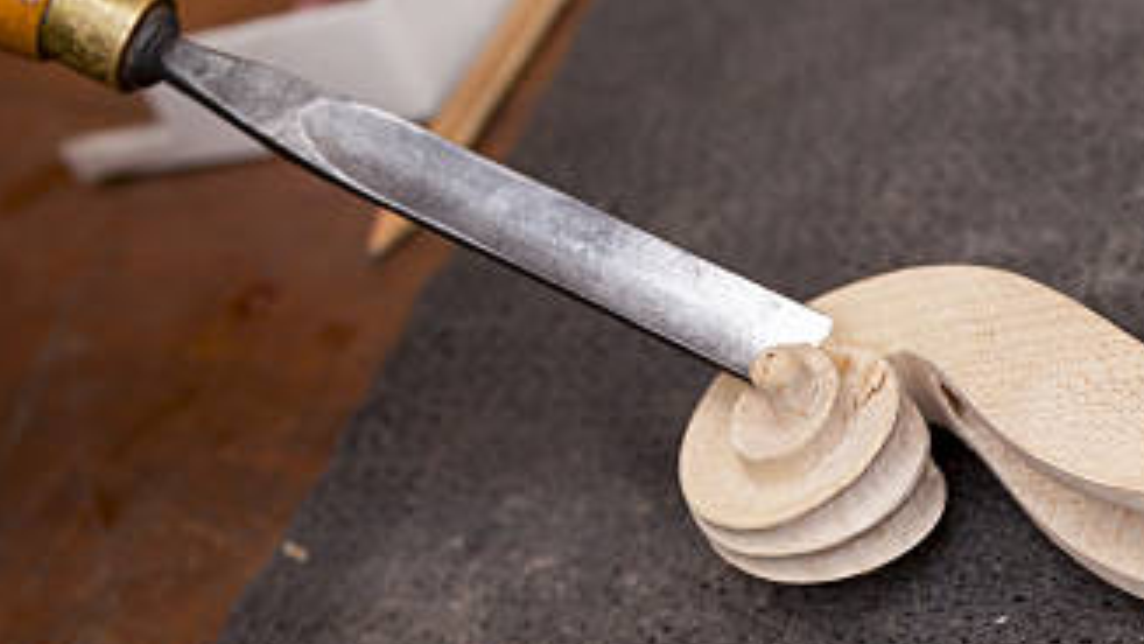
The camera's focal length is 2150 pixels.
(1) How wide is the chisel blade where the fingers would close on it in inches?
Solution: 0.5 in
(2) The light-colored maple wood at (1047, 442) is how far from the camera?
a: 8.0 in
b: 11.5 in
Solution: b: 11.5 in
(3) The chisel blade at (502, 208) to the brass ferrule on chisel at (106, 22), how far?
a: 0.8 in
b: 2.5 in
c: 1.4 in
d: 0.5 in
Solution: b: 2.5 in
(4) What is the real-world size of the chisel blade at its longest?
a: 4.0 in
b: 6.7 in
Solution: a: 4.0 in
(5) Could you estimate how far the chisel blade is from the camera?
a: 12.1 in
b: 22.3 in
Solution: a: 12.1 in
(6) How far does the brass ferrule on chisel at (106, 22) lie from the point of view of this shot?
a: 81.7 in
b: 12.3 in
c: 23.2 in
d: 43.5 in
Solution: b: 12.3 in
